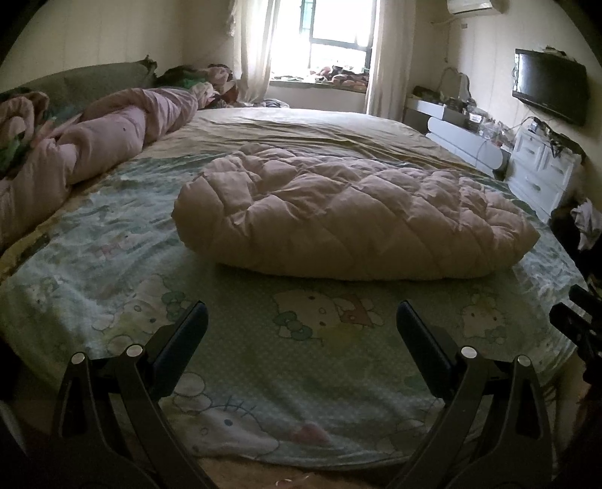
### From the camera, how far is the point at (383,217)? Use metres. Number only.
0.248

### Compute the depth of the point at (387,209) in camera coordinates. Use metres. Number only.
0.253

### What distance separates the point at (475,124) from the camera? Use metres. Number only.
1.570

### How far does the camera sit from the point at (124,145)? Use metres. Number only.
0.603

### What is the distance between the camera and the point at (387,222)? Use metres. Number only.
0.246

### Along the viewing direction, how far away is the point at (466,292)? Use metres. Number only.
0.270

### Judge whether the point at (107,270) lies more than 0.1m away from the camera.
Yes.

